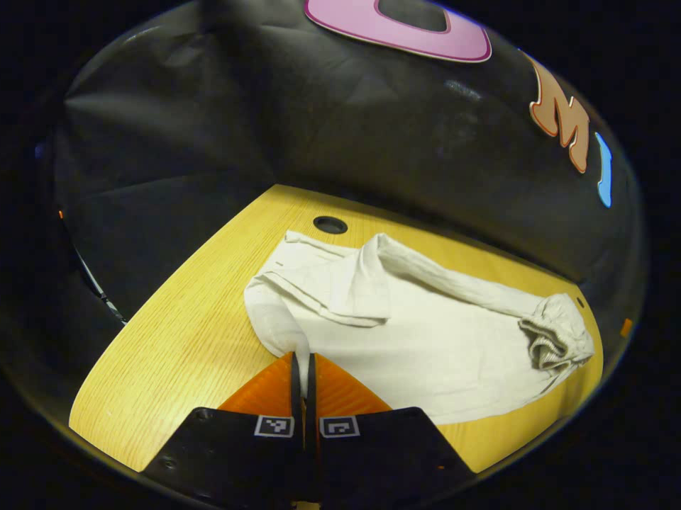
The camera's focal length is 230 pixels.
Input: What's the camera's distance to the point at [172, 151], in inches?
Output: ~5 inches
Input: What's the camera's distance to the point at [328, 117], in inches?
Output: ~5 inches
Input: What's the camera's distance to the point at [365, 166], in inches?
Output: ~6 inches
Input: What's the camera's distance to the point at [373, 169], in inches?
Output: ~6 inches
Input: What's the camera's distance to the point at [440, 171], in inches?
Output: ~6 inches
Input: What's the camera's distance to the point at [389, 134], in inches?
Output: ~5 inches
